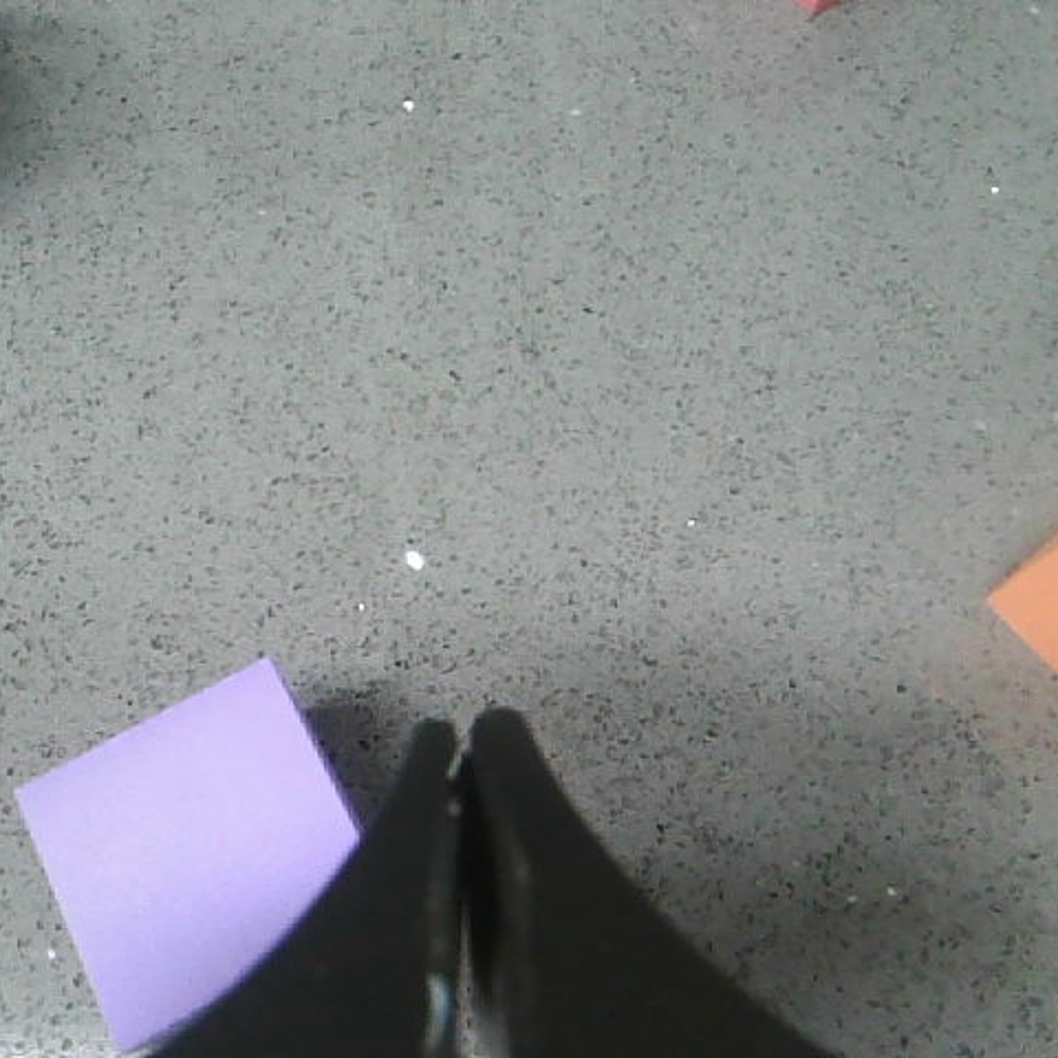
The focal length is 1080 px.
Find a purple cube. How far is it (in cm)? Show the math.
Position in the image: (192, 836)
Edge pixels: (66, 922), (334, 783)
Apparent size = √((334 − 66)² + (922 − 783)²) = 302 px
Real size ≈ 6.1 cm
Depth = focal length × real size / apparent size = 1080 × 6.1 / 302 = 21.8 cm
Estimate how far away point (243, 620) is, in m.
0.313
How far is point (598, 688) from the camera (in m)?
0.306
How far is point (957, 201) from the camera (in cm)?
37.1
